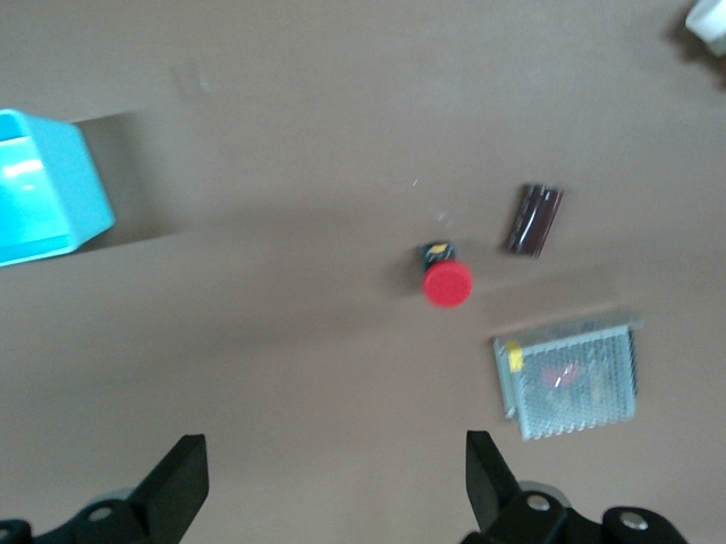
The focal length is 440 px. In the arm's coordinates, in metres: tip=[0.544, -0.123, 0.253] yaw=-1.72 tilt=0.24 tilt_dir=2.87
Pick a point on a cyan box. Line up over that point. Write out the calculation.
Cyan box: pixel (41, 212)
Spot straight below the gripper: (362, 253)
Gap right in the image: about -0.298 m
Gap up in the image: about 0.044 m
Image right, in the arm's axes = (cos(yaw), sin(yaw)) = (cos(-1.72), sin(-1.72)) = (-0.149, -0.989)
Image up, in the arm's axes = (-sin(yaw), cos(yaw)) = (0.989, -0.149)
Move = gap right * image right + gap up * image up = -0.298 * (-0.149, -0.989) + 0.044 * (0.989, -0.149) = (0.088, 0.288) m
Target = tip + move = (0.544, -0.123) + (0.088, 0.288) = (0.632, 0.165) m
Distance to move = sqrt(0.088^2 + 0.288^2) = 0.301 m
Lined up before moving (within 0.02 m)? 0.301 >= 0.02, so no
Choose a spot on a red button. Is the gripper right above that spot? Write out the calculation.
Red button: pixel (447, 280)
Spot straight below the gripper: (362, 253)
Gap right in the image: about 0.069 m
Gap up in the image: about -0.002 m
Image right, in the arm's axes = (cos(yaw), sin(yaw)) = (cos(-1.72), sin(-1.72)) = (-0.149, -0.989)
Image up, in the arm's axes = (-sin(yaw), cos(yaw)) = (0.989, -0.149)
Move = gap right * image right + gap up * image up = 0.069 * (-0.149, -0.989) + (-0.002) * (0.989, -0.149) = (-0.012, -0.068) m
Target = tip + move = (0.544, -0.123) + (-0.012, -0.068) = (0.532, -0.191) m
Distance to move = sqrt((-0.012)^2 + (-0.068)^2) = 0.069 m
Lined up (within 0.02 m)? 0.069 >= 0.02, so no
